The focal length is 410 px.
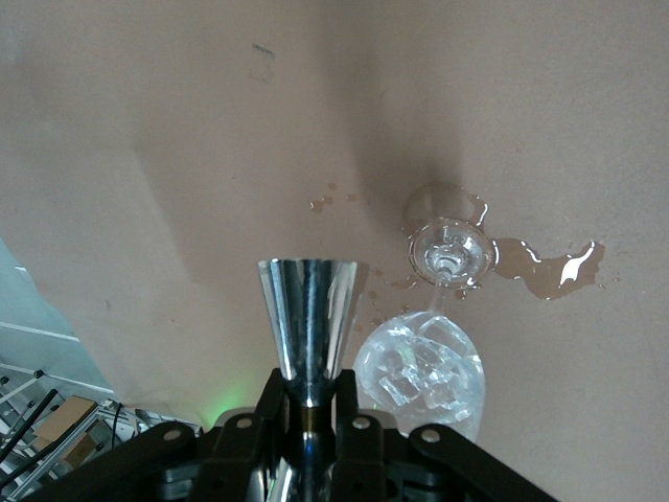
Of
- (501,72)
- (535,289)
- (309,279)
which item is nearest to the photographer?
(309,279)

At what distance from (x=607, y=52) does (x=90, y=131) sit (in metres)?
0.451

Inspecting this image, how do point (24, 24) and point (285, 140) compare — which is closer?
point (285, 140)

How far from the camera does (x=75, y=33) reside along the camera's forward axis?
35.7 centimetres

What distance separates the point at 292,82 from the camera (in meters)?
0.312

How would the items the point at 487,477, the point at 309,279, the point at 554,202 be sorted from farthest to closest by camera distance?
the point at 554,202
the point at 309,279
the point at 487,477

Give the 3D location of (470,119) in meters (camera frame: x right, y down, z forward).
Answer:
(0.093, -0.095, 0.281)

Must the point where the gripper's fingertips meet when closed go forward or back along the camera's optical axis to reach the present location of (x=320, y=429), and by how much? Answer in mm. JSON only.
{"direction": "back", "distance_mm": 22}

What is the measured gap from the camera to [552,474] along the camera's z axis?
1.488 ft

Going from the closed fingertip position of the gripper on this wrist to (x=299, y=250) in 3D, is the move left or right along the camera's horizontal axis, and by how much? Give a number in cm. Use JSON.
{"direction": "left", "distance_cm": 2.8}

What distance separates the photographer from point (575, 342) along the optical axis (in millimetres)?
350

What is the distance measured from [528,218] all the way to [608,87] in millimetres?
98

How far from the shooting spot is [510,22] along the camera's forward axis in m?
0.243

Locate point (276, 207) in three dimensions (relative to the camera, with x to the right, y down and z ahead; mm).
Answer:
(-58, -45, 385)

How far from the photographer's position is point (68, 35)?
0.361m

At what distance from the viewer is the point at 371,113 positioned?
0.304 meters

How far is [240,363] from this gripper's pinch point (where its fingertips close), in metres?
0.421

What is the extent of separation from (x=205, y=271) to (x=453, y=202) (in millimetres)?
298

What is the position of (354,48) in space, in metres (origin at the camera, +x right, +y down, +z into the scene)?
(0.012, -0.145, 0.282)

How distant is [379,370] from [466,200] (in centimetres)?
15.3

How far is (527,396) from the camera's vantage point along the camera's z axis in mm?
404

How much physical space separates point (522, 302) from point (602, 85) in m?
0.177

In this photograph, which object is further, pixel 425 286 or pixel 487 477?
pixel 425 286

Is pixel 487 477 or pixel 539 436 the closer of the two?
pixel 487 477

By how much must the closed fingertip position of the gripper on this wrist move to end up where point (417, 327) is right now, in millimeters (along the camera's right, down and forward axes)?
(57, -20, 72)

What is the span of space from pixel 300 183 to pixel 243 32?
0.409 feet

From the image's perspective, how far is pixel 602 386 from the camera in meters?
0.365
